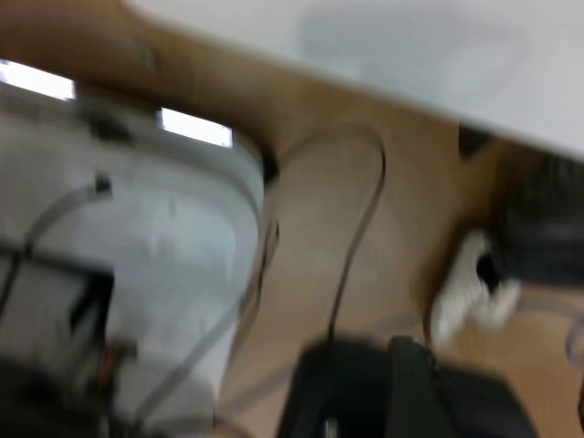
**distance camera the spot at pixel [121, 150]
Give it in centimetres. Round it.**
56

**From the camera, how far is the spot at pixel [372, 231] in centimetres? Round it.**
77

**Camera-to-spot at pixel [61, 239] range in centimetres? Round it.**
58

**Tell me how far into the scene the spot at pixel [367, 267] sits, measured from the camera. Give it in centimetres. Round it.**
79

**What's the range from the camera to the spot at pixel [454, 160] in centimetres? Round it.**
74

